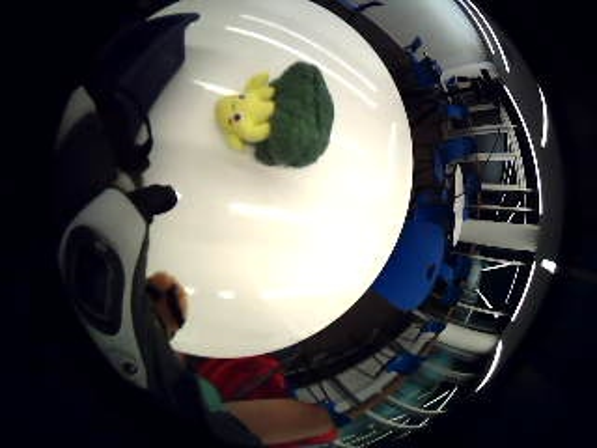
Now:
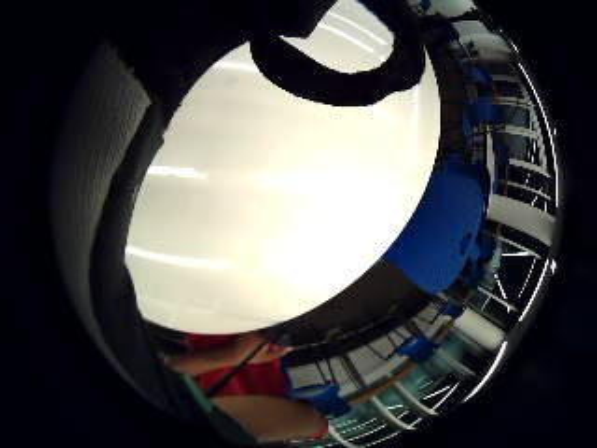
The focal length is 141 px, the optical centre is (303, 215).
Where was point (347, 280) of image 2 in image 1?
[349, 306]
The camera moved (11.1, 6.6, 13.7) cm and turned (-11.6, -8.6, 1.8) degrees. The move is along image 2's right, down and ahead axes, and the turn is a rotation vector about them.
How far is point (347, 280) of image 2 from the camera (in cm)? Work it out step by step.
Match in image 1: (349, 306)
Lens distortion: too large to triangulate
Estimated depth ≈ 20.6 cm
